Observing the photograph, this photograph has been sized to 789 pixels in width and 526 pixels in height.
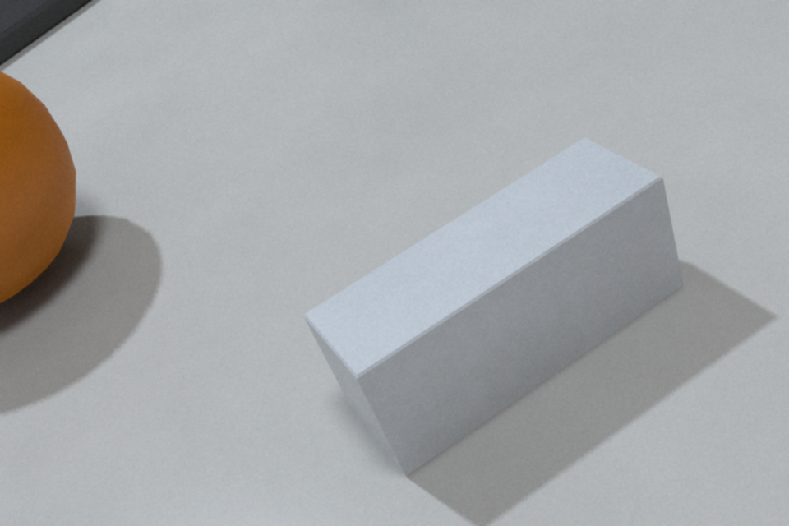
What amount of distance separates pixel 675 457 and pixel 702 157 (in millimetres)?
90

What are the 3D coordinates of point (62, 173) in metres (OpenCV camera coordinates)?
(-0.093, -0.025, 0.275)

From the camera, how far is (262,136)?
318 mm

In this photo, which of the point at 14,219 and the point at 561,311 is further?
the point at 14,219

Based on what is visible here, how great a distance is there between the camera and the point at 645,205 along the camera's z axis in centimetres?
19.0

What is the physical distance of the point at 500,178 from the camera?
25.7cm

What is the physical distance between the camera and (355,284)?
194mm

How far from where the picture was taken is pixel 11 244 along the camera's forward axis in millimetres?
261

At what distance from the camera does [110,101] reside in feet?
1.247

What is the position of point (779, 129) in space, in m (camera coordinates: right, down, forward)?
(0.093, -0.032, 0.236)

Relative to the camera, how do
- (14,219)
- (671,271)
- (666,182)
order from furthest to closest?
(14,219), (666,182), (671,271)

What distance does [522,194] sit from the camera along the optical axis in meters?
0.199

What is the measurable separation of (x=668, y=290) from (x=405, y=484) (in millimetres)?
68

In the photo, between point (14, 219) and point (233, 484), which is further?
point (14, 219)

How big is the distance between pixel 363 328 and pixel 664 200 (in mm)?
64

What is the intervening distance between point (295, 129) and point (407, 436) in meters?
0.153

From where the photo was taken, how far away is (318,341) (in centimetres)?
19.4
